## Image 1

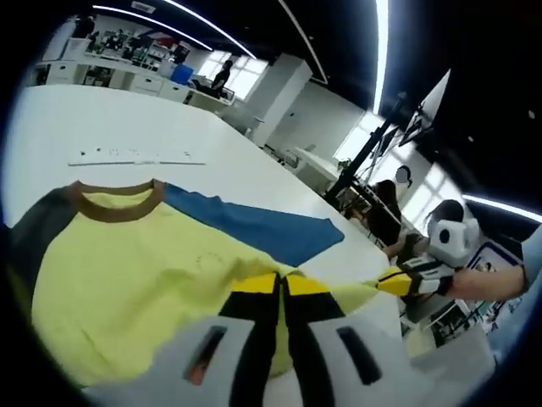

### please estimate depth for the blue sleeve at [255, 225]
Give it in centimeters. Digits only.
28.1

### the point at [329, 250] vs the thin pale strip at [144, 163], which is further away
point at [329, 250]

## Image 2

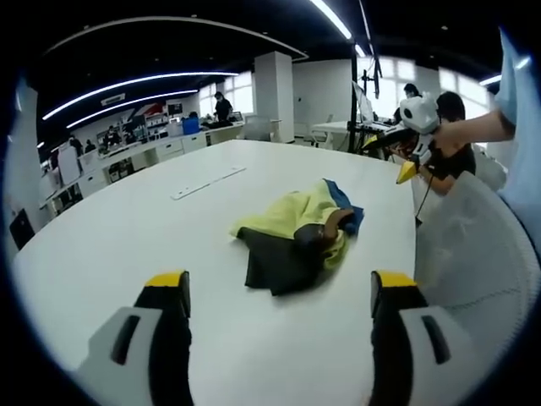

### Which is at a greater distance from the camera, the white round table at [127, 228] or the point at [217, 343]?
white round table at [127, 228]

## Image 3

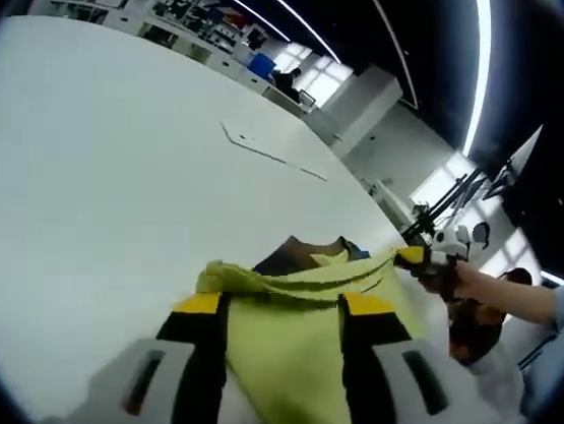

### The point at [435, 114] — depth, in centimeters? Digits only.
347.3

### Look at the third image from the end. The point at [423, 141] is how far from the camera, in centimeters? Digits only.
350.9

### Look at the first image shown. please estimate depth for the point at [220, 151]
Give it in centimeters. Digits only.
48.0

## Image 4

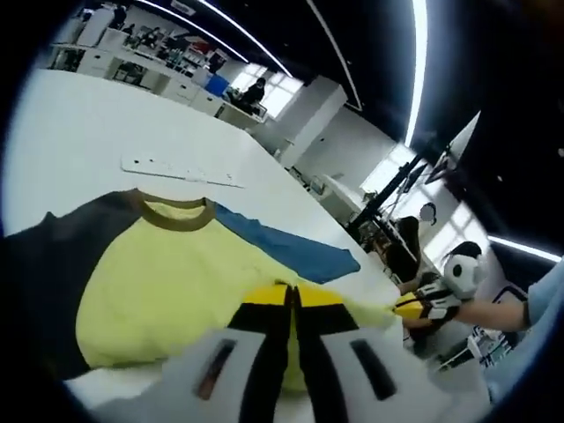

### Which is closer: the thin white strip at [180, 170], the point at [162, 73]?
thin white strip at [180, 170]

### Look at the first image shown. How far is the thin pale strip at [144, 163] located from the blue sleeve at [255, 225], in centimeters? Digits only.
21.8

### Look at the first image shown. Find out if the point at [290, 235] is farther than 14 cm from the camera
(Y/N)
Y

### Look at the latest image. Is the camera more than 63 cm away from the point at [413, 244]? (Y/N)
Y

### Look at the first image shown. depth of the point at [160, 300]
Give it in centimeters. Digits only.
9.8

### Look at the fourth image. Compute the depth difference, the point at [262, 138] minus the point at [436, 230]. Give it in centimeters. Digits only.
-98.3

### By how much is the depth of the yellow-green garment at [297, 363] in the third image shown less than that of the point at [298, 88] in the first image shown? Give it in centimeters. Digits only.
387.1

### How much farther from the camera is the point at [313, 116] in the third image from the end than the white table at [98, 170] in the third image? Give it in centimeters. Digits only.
465.0

